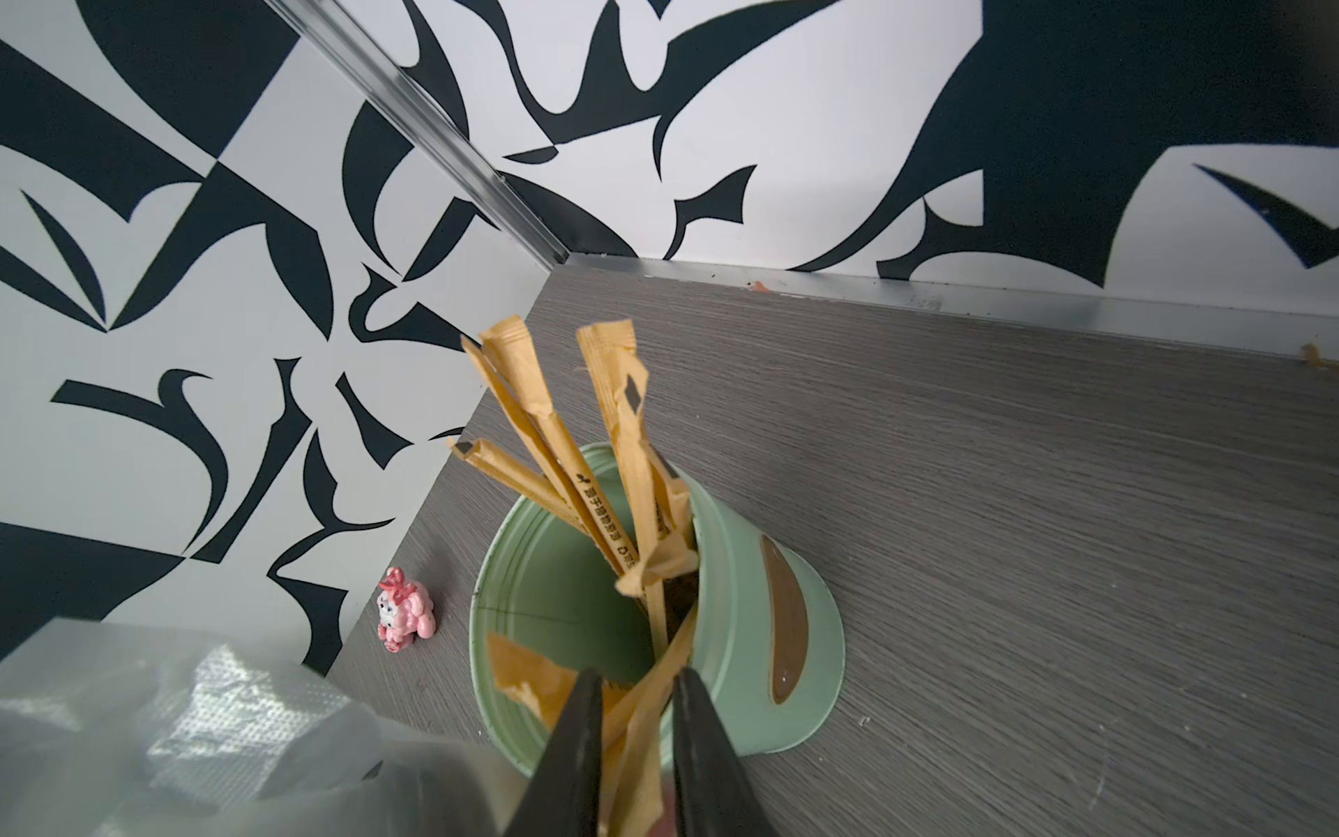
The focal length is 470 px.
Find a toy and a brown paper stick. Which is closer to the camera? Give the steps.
Toy: pixel (402, 600), depth ≈ 42.3 cm
Brown paper stick: pixel (504, 338), depth ≈ 12.8 cm
Compare the depths: 12.8 < 42.3
Answer: brown paper stick
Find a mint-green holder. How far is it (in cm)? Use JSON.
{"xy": [546, 597], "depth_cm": 21.2}
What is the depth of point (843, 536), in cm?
27.1
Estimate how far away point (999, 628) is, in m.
0.22
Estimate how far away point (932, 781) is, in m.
0.21
